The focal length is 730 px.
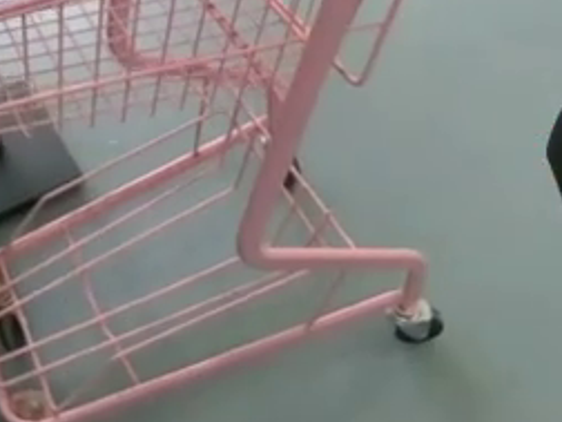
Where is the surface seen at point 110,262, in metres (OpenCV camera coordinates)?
(-0.281, 0.084, 1.187)

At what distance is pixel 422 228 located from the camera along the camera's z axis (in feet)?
4.30

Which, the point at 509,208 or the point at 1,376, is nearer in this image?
the point at 1,376

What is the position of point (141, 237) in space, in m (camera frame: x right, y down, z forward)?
(-0.232, 0.045, 1.201)

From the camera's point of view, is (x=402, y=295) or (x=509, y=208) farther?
(x=509, y=208)

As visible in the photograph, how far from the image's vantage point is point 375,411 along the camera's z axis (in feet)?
3.64

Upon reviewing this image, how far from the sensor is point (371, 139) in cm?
141.8

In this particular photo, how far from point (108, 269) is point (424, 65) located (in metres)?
0.80

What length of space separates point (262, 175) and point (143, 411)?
540 millimetres

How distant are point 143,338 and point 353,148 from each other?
54.7 centimetres

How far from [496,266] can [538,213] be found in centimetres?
15.2

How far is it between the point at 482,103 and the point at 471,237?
0.33 m

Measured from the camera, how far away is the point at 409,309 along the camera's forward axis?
1.12m

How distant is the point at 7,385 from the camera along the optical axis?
0.93m

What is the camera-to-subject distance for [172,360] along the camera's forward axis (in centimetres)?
110.2

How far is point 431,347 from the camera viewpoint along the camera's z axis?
3.871 ft

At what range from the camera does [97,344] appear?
1091mm

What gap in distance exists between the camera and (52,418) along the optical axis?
91.1cm

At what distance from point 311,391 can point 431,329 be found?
20.8 cm

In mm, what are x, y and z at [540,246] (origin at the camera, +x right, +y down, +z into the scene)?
(440, 59, 1310)
